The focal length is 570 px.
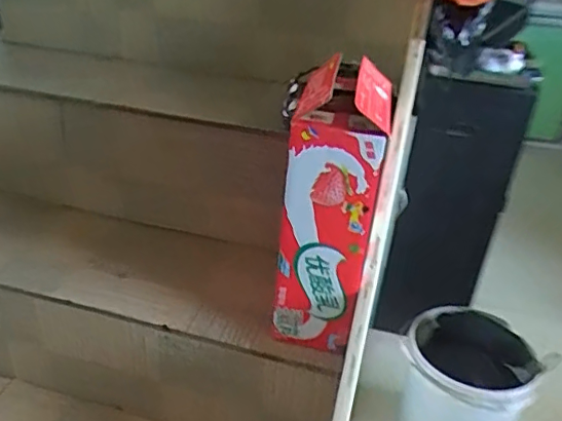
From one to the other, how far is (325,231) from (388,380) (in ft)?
3.85

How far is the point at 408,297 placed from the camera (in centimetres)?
186.5

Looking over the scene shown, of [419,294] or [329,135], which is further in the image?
[419,294]

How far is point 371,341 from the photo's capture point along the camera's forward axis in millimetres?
1917

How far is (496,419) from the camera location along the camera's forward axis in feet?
4.71

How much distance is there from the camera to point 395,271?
71.59 inches

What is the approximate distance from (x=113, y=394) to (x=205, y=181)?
43.8cm

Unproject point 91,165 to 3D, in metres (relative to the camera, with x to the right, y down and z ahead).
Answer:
(-0.385, -0.091, 1.152)

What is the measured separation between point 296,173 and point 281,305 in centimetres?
21.3

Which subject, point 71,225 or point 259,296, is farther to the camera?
point 71,225

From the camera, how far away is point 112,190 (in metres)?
1.22

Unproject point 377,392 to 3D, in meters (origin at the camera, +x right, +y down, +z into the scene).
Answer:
(0.294, 0.557, 1.768)

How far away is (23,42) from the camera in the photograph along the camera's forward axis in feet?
4.83

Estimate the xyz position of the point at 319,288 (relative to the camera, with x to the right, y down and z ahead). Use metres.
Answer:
(0.053, 0.109, 0.808)

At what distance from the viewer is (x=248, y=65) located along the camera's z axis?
1.11m

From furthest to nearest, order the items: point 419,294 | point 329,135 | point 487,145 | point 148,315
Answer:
point 419,294
point 487,145
point 148,315
point 329,135

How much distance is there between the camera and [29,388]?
105.4 centimetres

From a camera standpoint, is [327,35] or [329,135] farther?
[327,35]

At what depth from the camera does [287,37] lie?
110.8 cm

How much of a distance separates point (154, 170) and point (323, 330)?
52.3 centimetres

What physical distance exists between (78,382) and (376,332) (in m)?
1.12

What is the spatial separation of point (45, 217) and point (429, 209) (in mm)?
1054

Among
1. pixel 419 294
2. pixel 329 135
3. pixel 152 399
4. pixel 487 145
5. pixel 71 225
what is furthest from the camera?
pixel 419 294
